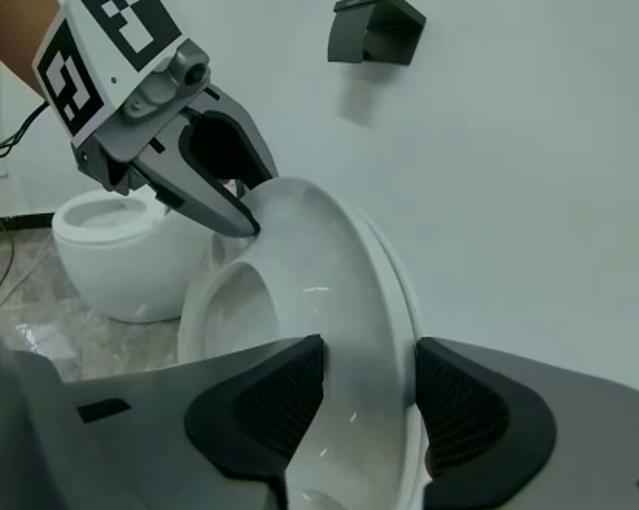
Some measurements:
How much more distant from the viewpoint is point (406, 195) than point (584, 161)? Reply in plain English.
Depth difference is 23.8 centimetres.

Does point (223, 48) appear closer to the camera than point (584, 164) in this picture?
No.

hey which is further back, point (509, 334) or point (157, 215)
Reply in plain English.
Point (157, 215), by depth.

how far is it point (509, 334) to point (584, 164)
Reply in plain English.
Estimated: 24.7 centimetres.

